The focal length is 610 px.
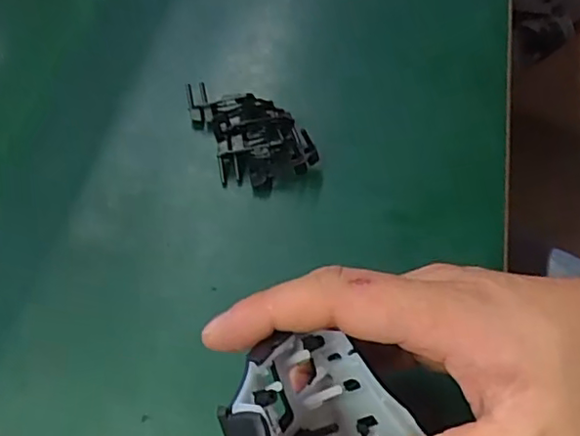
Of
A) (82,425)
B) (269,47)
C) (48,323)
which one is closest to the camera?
(82,425)

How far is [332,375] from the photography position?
235 mm

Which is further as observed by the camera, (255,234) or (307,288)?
(255,234)

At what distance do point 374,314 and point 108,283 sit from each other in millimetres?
179

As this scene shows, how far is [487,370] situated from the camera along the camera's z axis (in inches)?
8.22

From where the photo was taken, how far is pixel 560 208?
1.132 meters

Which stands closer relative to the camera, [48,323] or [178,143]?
[48,323]

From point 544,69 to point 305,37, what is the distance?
30.04 inches

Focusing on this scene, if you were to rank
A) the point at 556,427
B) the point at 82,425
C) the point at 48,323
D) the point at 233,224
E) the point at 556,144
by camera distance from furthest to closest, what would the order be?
the point at 556,144, the point at 233,224, the point at 48,323, the point at 82,425, the point at 556,427

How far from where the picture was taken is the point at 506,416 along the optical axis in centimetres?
20.8

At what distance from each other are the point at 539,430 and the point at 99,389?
0.202m

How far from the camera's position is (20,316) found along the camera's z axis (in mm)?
325

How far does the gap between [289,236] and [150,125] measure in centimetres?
11.5

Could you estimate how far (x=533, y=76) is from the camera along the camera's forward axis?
105.1 centimetres

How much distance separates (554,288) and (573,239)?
1.008 m

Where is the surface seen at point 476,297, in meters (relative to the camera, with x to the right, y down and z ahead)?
(0.066, 0.028, 0.215)

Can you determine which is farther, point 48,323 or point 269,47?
point 269,47

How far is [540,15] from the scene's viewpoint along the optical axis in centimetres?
123.1

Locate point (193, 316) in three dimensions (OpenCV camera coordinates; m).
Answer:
(-0.051, 0.052, 0.323)

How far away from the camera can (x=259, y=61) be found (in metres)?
0.415

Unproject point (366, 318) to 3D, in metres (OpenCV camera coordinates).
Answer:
(0.026, 0.035, 0.211)

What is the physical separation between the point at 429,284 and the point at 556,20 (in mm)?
1197

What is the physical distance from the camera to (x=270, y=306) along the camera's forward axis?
0.215 m
